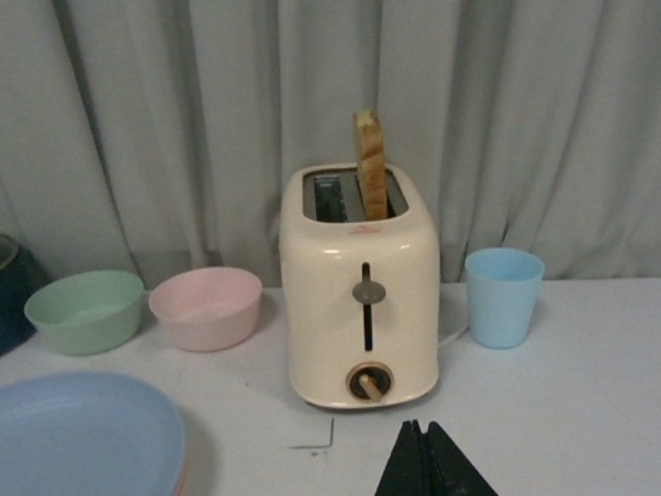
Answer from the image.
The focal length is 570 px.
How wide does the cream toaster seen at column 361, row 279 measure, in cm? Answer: 12.6 cm
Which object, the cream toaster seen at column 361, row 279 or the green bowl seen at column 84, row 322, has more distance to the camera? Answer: the green bowl
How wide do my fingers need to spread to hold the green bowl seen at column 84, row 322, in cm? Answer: 11.8 cm
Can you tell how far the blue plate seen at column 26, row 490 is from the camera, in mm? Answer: 435 mm
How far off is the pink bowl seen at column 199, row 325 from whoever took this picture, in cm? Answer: 57.8 cm
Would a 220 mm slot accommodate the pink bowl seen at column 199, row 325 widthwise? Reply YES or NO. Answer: YES
